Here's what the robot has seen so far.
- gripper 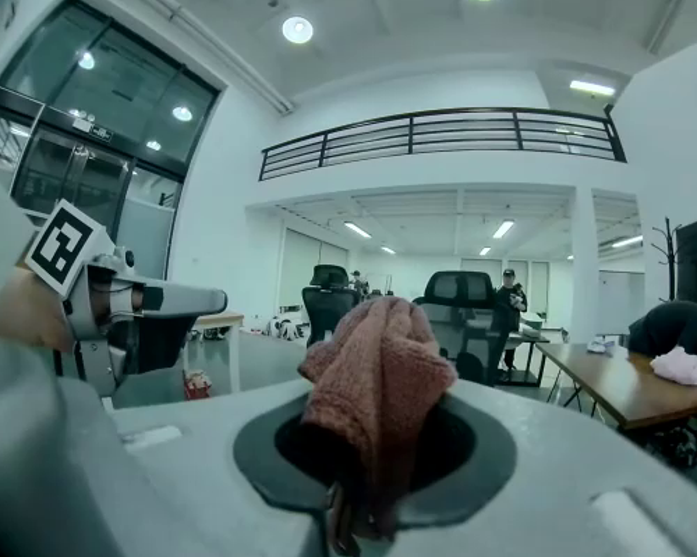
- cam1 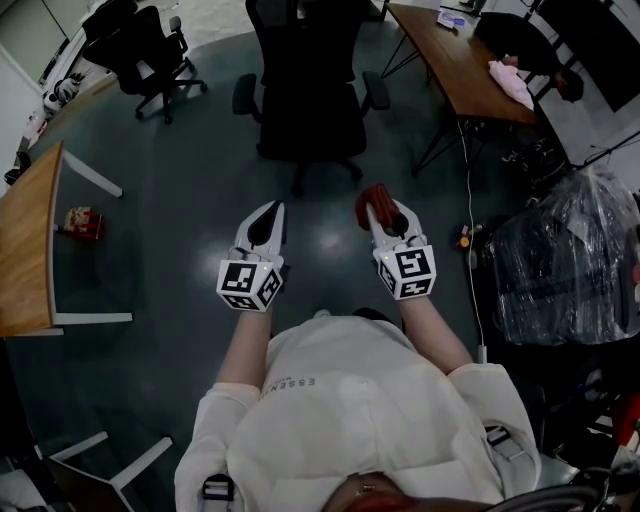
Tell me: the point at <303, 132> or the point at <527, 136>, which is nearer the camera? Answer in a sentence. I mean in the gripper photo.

The point at <527, 136> is nearer the lens.

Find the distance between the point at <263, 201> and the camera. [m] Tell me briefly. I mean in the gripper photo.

Close to 3.50 m.

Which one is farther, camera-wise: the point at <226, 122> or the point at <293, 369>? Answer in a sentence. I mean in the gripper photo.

It would be the point at <226, 122>.

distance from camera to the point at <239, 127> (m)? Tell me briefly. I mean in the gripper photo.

Roughly 3.21 m.

